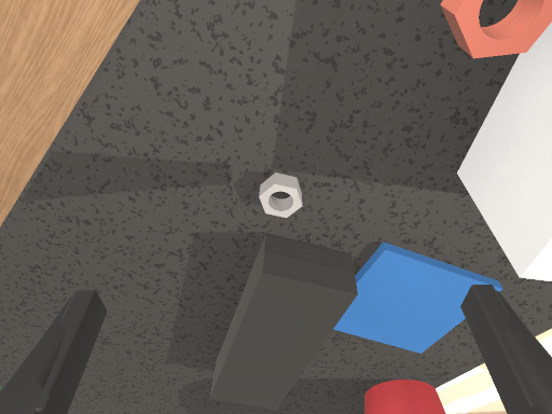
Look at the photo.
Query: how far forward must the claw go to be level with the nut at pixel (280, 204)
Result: 5.8 centimeters
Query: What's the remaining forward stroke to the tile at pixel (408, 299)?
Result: 5.2 centimeters
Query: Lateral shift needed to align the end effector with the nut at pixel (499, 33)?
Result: Right by 6.4 centimeters
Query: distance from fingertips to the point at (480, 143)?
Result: 9.3 centimeters
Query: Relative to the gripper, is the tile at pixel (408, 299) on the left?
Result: Nope
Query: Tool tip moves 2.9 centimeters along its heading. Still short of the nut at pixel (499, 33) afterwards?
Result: Yep
